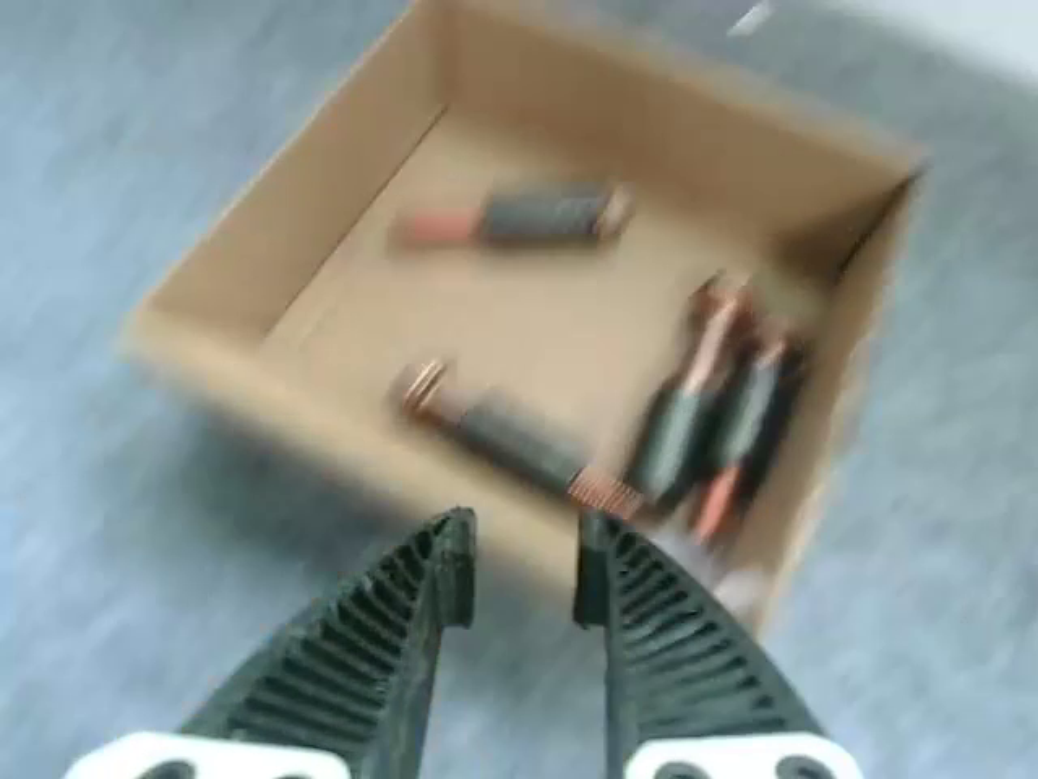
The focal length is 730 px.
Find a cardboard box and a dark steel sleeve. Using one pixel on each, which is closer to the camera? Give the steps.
Cardboard box: pixel (289, 317), depth ≈ 22.1 cm
Dark steel sleeve: pixel (495, 430), depth ≈ 19.7 cm
Comparison: 19.7 < 22.1
Closer: dark steel sleeve
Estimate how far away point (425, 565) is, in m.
0.108
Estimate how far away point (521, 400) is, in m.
0.218
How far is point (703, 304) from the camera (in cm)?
22.4
